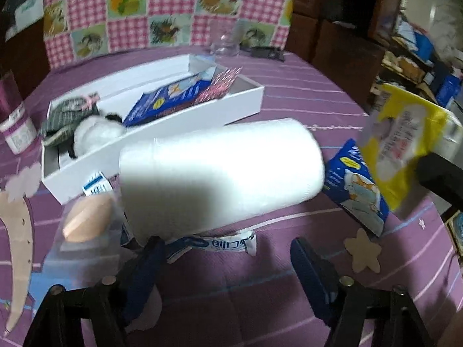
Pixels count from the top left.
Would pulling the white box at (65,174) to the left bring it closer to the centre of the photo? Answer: no
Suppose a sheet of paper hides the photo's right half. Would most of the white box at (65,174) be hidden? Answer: no
